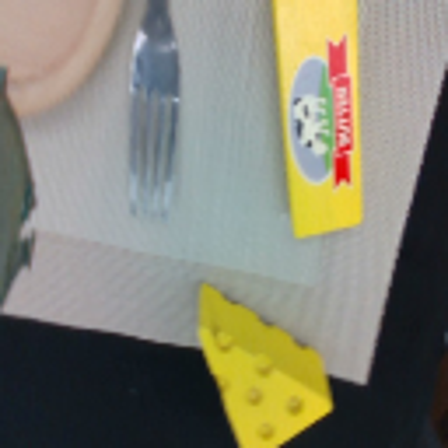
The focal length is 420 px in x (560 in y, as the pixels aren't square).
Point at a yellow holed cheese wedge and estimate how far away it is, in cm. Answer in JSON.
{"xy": [271, 386], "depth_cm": 23.7}
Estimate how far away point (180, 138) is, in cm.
21.9
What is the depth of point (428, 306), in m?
0.253
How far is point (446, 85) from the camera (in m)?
0.217
